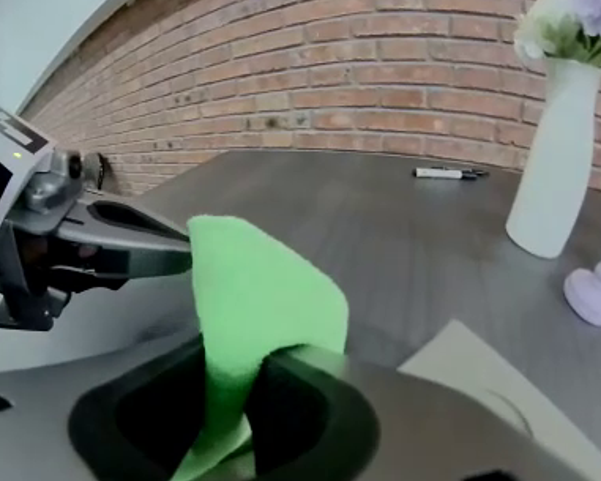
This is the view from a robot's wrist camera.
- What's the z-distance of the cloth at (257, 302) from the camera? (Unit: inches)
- Its depth is about 3.8 inches.
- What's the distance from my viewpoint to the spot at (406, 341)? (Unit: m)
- Looks like 0.203 meters.
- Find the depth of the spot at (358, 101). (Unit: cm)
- About 58.6 centimeters.
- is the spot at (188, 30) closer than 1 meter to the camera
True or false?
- true
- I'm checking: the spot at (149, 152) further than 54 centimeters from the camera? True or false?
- true
